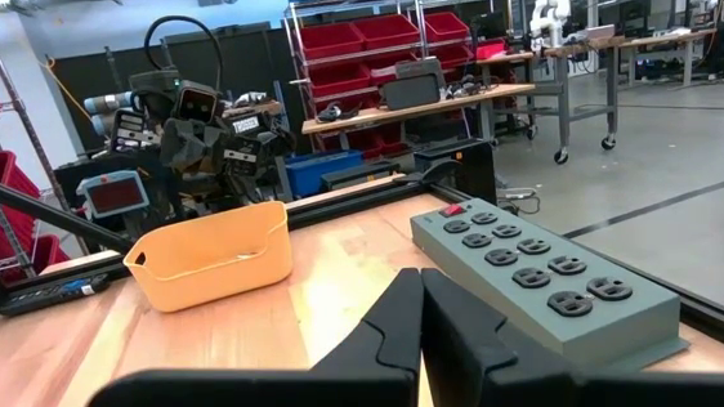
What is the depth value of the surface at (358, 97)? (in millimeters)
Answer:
It's 3371 millimeters away.
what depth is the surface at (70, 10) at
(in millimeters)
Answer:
Roughly 4372 millimeters from the viewpoint.
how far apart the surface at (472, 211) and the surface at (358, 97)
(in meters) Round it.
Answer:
~2.96 meters
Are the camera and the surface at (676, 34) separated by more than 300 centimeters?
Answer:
Yep.
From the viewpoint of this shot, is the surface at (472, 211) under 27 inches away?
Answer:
Yep.
